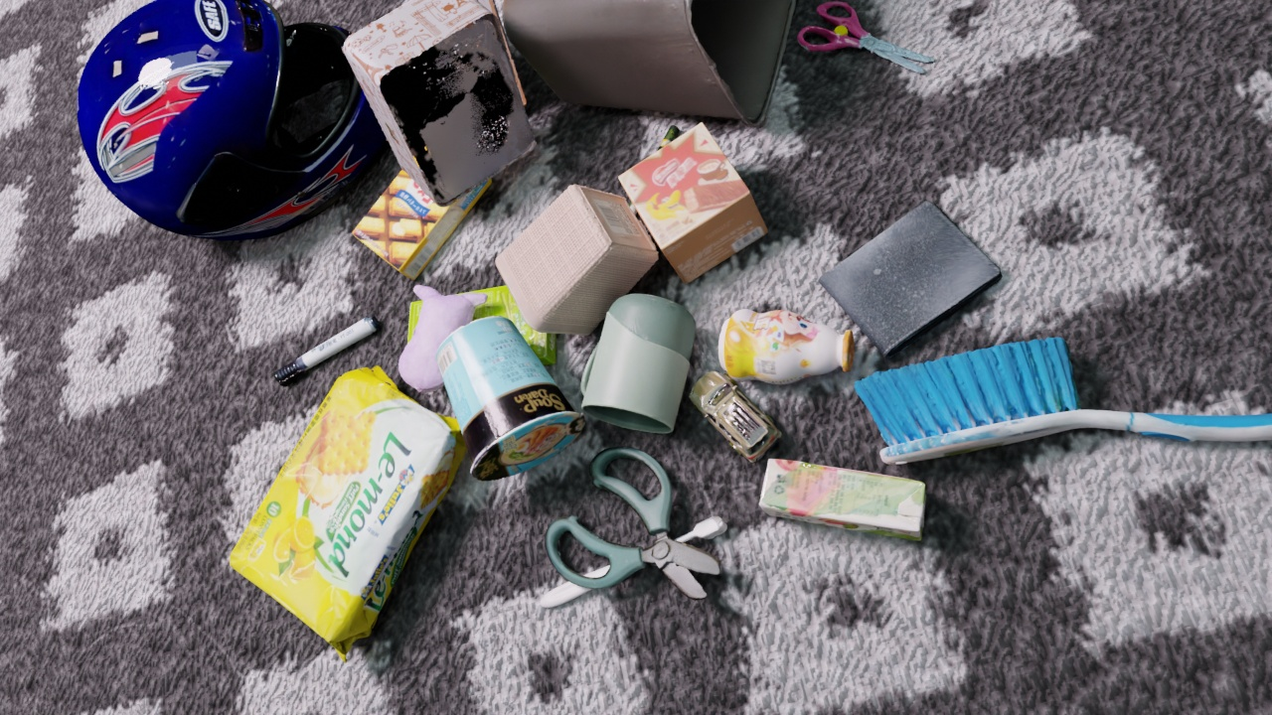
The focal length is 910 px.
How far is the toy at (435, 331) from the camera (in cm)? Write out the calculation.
Edges: (449, 294), (429, 391)
Actual size ≈ 9.5 cm
Size in the image = √((449 - 429)² + (391 - 294)²) = 99 px
Depth = focal length · actual size / size in the image = 910 · 9.5 / 99 = 87.3 cm
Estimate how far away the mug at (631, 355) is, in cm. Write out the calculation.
Edges: (657, 296), (620, 427)
Actual size ≈ 12.1 cm
Size in the image = √((657 - 620)² + (427 - 296)²) = 136 px
Depth = focal length · actual size / size in the image = 910 · 12.1 / 136 = 81.0 cm
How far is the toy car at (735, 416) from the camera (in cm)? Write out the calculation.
Edges: (699, 379), (768, 450)
Actual size ≈ 8.5 cm
Size in the image = √((768 - 699)² + (450 - 379)²) = 99 px
Depth = focal length · actual size / size in the image = 910 · 8.5 / 99 = 78.1 cm
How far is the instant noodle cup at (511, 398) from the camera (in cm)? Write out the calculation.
Edges: (449, 334), (542, 462)
Actual size ≈ 14.2 cm
Size in the image = √((542 - 449)² + (462 - 334)²) = 158 px
Depth = focal length · actual size / size in the image = 910 · 14.2 / 158 = 81.8 cm
